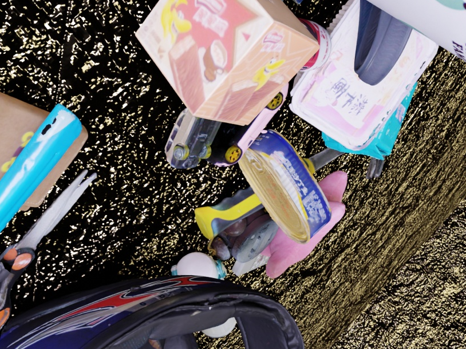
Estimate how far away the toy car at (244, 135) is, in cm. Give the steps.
Edge pixels: (287, 84), (220, 166)
Real size parallel to the image plane ≈ 11.3 cm
Apparent size = √((287 − 220)² + (166 − 84)²) = 106 px
Focal length ≈ 530 px
Depth = focal length × real size ÷ apparent size = 530 × 11.3 ÷ 106 = 56.5 cm
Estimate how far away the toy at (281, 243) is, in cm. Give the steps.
Edge pixels: (347, 179), (267, 275)
Real size parallel to the image plane ≈ 19.8 cm
Apparent size = √((347 − 267)² + (275 − 179)²) = 125 px
Depth = focal length × real size ÷ apparent size = 530 × 19.8 ÷ 125 = 84.0 cm
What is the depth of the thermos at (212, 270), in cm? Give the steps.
Edge pixels: (188, 253), (230, 332)
Real size parallel to the image plane ≈ 13.5 cm
Apparent size = √((230 − 188)² + (332 − 253)²) = 89 px
Depth = focal length × real size ÷ apparent size = 530 × 13.5 ÷ 89 = 80.4 cm
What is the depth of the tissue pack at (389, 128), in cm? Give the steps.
Edge pixels: (321, 136), (417, 85)
Real size parallel to the image plane ≈ 14.7 cm
Apparent size = √((417 − 321)² + (136 − 85)²) = 109 px
Depth = focal length × real size ÷ apparent size = 530 × 14.7 ÷ 109 = 71.5 cm
